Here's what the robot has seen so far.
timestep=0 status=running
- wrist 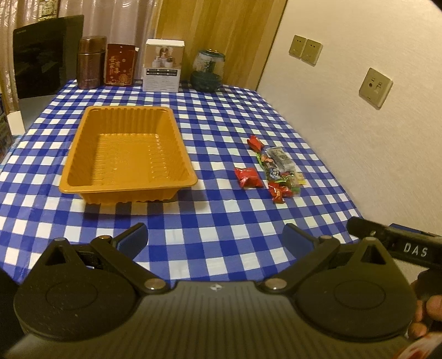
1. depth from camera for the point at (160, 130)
48.9 centimetres
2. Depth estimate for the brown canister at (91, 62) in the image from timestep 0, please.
54.6 centimetres
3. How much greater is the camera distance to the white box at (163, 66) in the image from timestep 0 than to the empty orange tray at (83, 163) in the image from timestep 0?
30.5 centimetres
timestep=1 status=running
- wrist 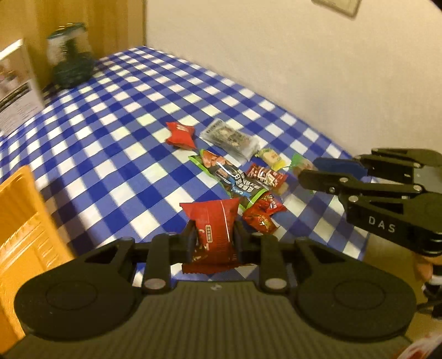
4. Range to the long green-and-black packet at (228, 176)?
26.4 centimetres
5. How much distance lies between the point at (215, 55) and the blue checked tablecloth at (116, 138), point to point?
32.0 centimetres
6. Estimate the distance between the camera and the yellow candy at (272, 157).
30.5 centimetres
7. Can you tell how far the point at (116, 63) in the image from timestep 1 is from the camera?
49.2 centimetres
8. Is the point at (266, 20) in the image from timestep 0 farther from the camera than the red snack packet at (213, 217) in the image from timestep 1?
Yes
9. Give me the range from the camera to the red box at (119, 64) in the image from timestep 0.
60.3 centimetres
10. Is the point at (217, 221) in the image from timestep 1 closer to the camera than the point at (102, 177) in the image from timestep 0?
Yes
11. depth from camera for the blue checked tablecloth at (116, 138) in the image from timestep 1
31.4 centimetres
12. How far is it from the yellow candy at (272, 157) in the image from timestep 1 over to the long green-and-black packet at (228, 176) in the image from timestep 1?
8.5 centimetres
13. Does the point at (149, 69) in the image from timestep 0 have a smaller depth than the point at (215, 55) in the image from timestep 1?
No
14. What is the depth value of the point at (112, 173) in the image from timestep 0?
36.3 centimetres
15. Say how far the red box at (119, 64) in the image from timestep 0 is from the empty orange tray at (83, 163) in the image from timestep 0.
47.5 centimetres
